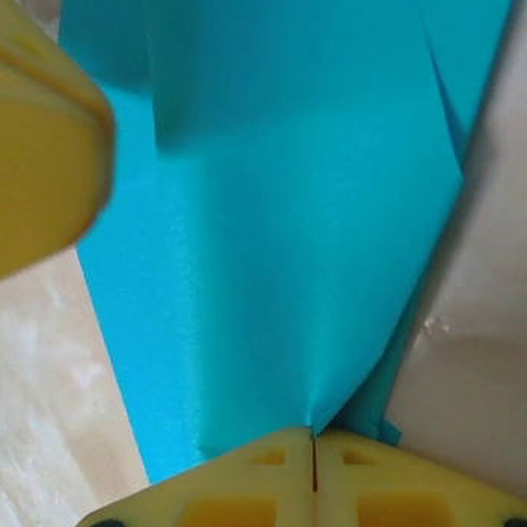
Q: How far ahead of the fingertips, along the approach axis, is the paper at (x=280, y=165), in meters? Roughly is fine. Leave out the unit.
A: 0.01
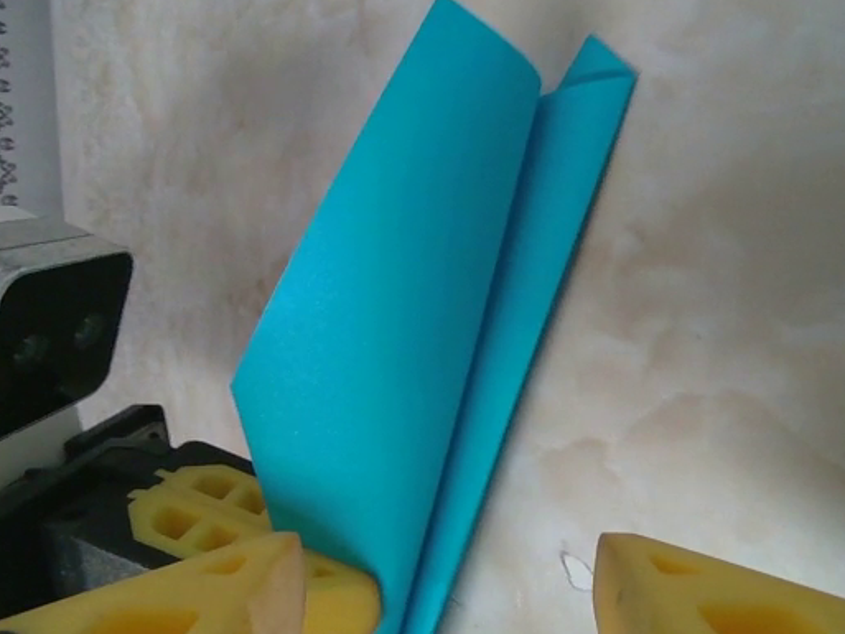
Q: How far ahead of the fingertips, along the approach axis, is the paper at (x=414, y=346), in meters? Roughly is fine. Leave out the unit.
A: 0.05
